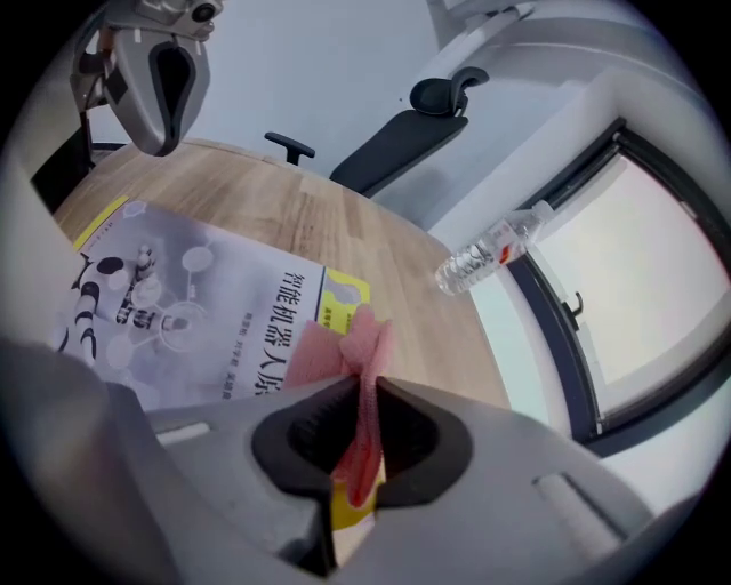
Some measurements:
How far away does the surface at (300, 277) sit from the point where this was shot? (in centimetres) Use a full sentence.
The surface at (300, 277) has a depth from the camera of 13.1 centimeters.
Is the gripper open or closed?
Closed on something
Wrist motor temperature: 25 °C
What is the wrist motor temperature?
25 °C
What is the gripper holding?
A pink cloth
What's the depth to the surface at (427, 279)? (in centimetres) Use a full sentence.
The camera's distance to the surface at (427, 279) comes out to 29.3 centimeters.
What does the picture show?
A robot gripper holds a pink cloth over a wooden table with a book and a clear plastic bottle on it, with another gripper, a black chair and a window beyond.
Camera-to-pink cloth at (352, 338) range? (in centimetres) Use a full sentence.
From the viewpoint of this photo, the pink cloth at (352, 338) is 12.6 centimeters away.
